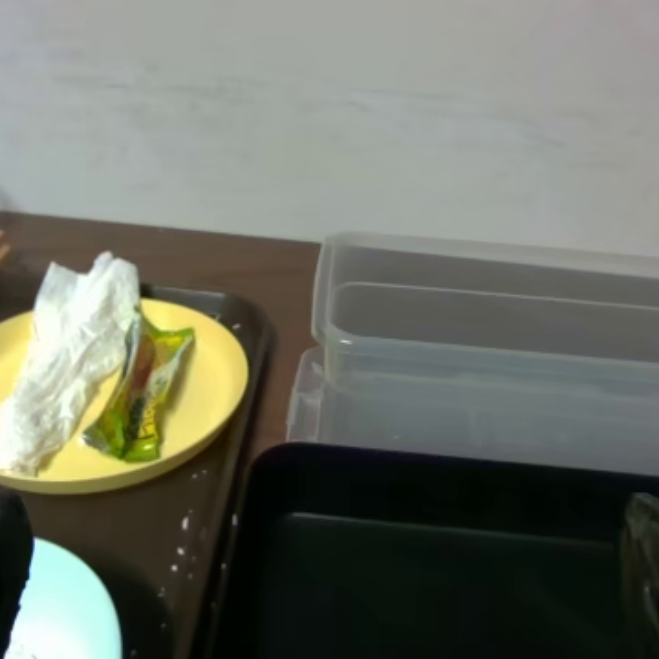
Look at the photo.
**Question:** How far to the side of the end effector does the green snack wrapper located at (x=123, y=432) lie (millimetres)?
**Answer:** 109 millimetres to the left

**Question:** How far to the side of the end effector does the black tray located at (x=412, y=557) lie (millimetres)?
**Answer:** 47 millimetres to the right

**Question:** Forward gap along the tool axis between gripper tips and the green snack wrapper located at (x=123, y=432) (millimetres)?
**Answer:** 205 millimetres

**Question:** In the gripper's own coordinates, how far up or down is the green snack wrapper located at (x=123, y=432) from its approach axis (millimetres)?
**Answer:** 121 millimetres down

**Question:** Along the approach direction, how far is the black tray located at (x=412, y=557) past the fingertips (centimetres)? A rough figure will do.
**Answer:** 14 centimetres

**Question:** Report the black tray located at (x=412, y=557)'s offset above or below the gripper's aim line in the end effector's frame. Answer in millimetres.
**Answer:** 151 millimetres down

